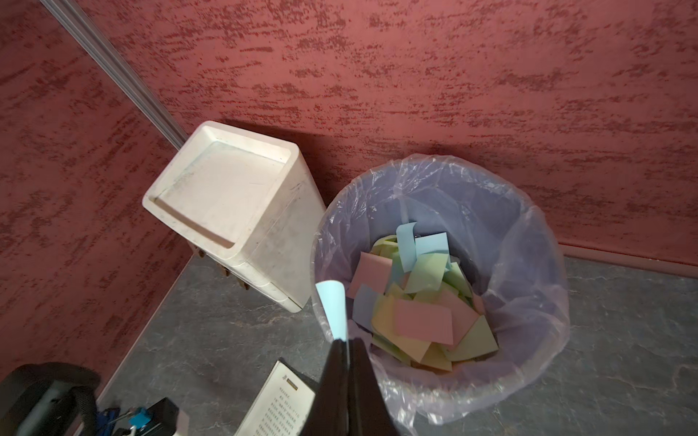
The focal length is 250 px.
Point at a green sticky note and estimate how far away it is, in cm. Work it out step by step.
Pixel: (430, 267)
Edge pixels: (412, 269), (442, 278)
Size in the image = sqrt((442 - 412)^2 + (278 - 269)^2) = 31 px
True size ≈ 4.6 cm
Distance = focal length * true size / size in the image = 250 * 4.6 / 31 = 37.1 cm
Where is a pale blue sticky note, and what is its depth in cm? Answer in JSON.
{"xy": [405, 230], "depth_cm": 38.8}
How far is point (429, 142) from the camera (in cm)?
41.4
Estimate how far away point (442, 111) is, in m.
0.36
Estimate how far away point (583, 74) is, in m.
0.27
